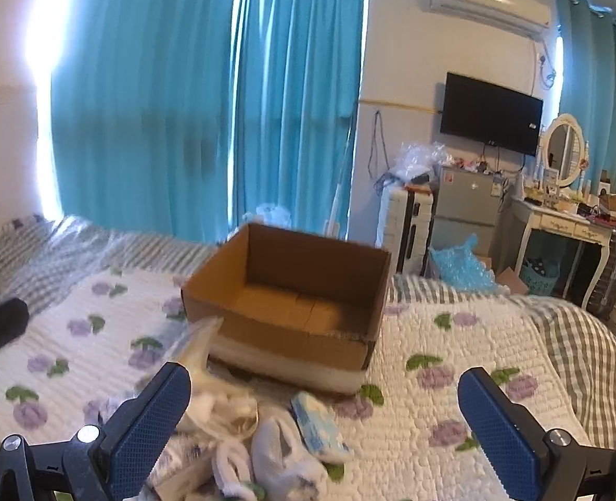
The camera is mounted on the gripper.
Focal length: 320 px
**Question:** From where the camera stands, is the white quilt at (457,356) or the white face mask at (200,356) closer? Answer in JSON.
**Answer:** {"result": "white face mask"}

**Question:** Quick one: depth of the small blue tissue packet at (319,424)? In feet, please. Round it. Answer in JSON.
**Answer:** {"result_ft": 1}

**Question:** How far is the dressing table at (561,231) from where the picture was taken? In feet, please. Round it. Answer in JSON.
**Answer:** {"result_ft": 5}

**Question:** In three-dimensional space, how far apart are the floral tissue pack at (176,468) and the open cardboard box at (296,309)? In feet, please. Round it. Answer in JSON.
**Answer:** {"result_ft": 1}

**Question:** farther from camera: the white sock at (283,458) than the small fridge at (467,205)? Answer in JSON.
**Answer:** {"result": false}

**Question:** camera distance: the open cardboard box at (296,309) less than the spot at pixel (413,33)? Answer in JSON.
**Answer:** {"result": true}

